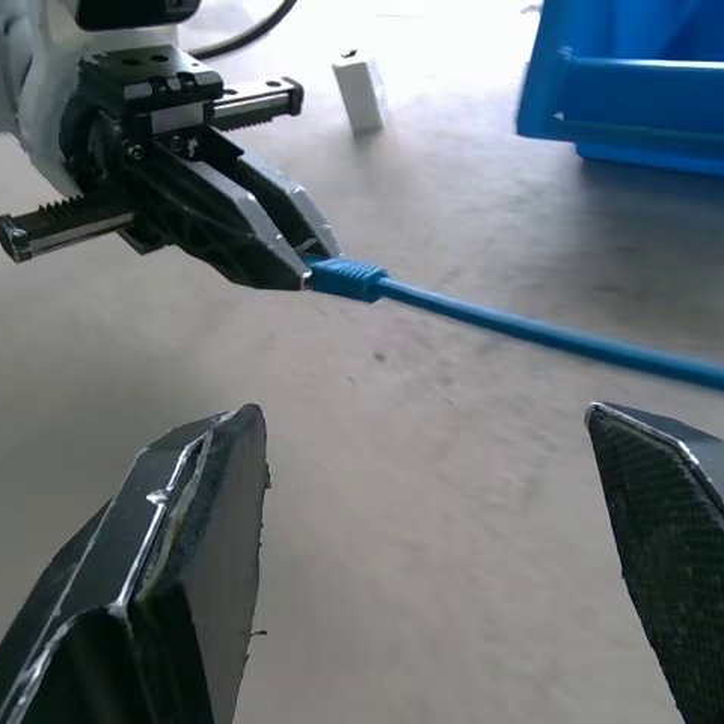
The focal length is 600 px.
The distance between the lens and the white coupler is 12 inches.
